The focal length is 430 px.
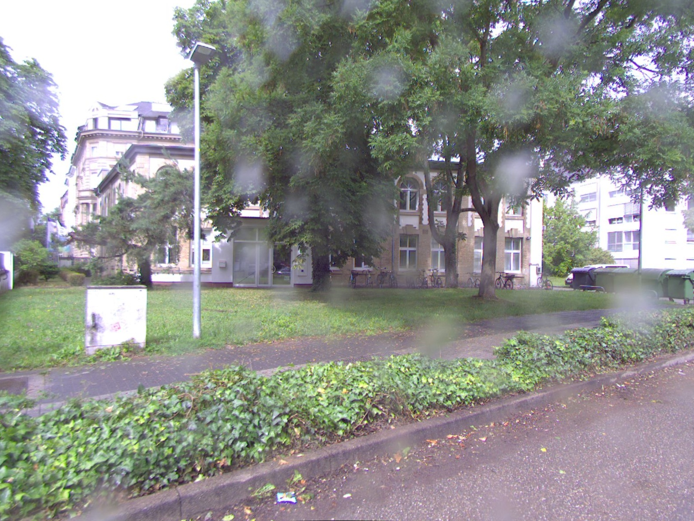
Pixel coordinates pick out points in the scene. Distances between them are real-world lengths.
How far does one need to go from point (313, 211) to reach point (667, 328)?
865 cm

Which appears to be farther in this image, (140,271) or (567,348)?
(140,271)

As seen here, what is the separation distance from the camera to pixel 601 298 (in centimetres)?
1663

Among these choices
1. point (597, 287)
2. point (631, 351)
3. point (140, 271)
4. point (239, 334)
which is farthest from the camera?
point (597, 287)

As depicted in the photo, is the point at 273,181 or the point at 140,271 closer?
the point at 273,181

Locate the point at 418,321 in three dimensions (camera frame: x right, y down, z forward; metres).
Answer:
(1.65, 1.34, 9.83)

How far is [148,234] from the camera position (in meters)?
18.4

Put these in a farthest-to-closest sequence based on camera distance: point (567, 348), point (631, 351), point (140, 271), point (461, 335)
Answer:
1. point (140, 271)
2. point (461, 335)
3. point (631, 351)
4. point (567, 348)

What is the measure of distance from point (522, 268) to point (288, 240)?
2042 cm

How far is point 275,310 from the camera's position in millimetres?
11131

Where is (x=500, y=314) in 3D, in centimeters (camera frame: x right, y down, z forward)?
(408, 139, 1136)

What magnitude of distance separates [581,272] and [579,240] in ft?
77.2

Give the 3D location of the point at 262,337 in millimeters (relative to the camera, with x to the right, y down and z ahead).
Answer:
(-1517, 1333, 7655)

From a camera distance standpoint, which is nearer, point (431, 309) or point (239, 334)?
point (239, 334)

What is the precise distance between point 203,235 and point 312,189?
12.6m

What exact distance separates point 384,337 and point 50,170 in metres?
30.9

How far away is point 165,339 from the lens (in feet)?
23.4

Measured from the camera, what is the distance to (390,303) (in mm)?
13129

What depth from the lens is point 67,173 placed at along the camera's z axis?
73.7 meters

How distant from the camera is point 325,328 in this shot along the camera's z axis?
27.8ft

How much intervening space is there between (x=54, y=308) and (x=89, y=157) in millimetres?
47315

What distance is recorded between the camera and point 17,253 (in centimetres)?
2248

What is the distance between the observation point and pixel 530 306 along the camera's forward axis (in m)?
13.0
